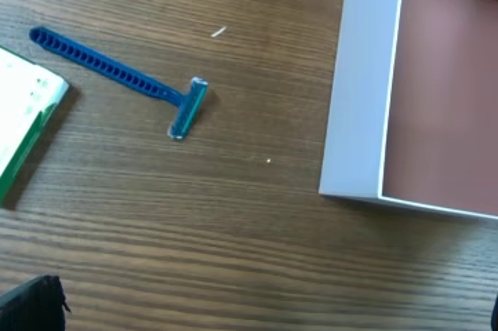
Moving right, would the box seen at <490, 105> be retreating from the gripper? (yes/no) yes
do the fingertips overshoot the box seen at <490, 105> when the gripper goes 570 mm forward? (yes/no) yes
